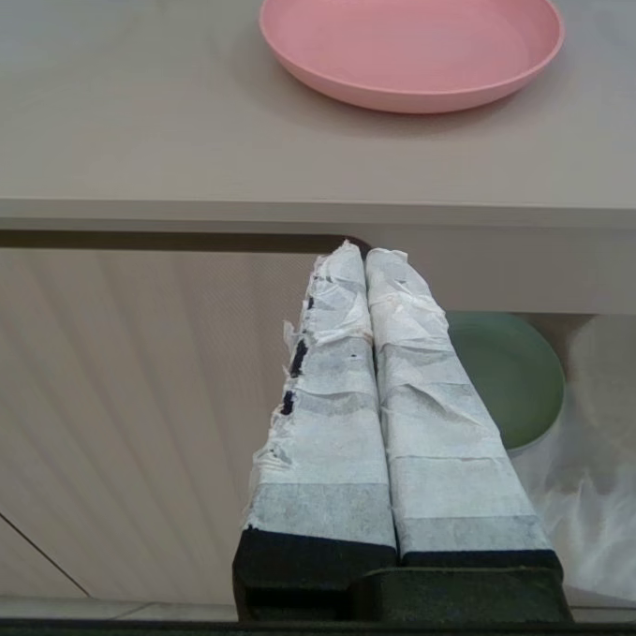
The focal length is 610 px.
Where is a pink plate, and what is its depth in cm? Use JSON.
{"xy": [418, 37], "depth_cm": 41.5}
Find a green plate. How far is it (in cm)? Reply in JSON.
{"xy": [505, 353], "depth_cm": 74.3}
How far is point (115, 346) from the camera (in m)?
0.402
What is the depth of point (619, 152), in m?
0.334
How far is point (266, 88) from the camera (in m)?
0.378
